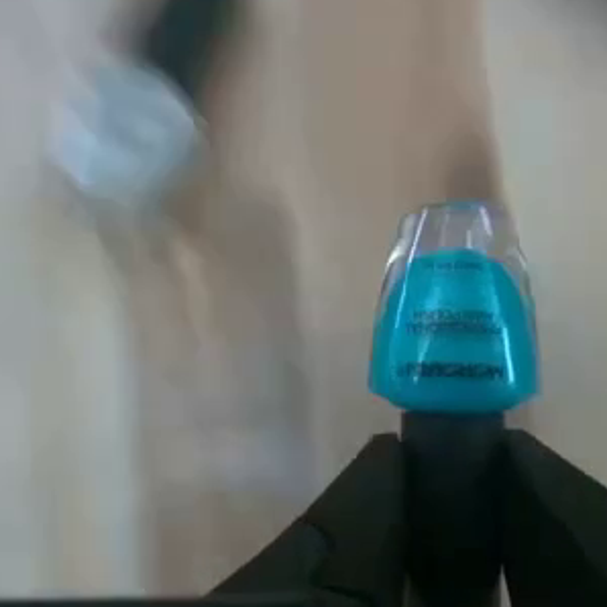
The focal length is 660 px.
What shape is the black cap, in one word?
Cylindrical
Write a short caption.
A gripper holds a small bottle over a blurry, pale surface.
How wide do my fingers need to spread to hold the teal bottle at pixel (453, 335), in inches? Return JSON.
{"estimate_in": 0.9}
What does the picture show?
A small teal nail polish bottle with a black cap is held upside down by a dark gripper, over a blurry pale wood-like surface with a blurred light object at the upper left.
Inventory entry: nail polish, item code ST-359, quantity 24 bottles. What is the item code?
ST-359
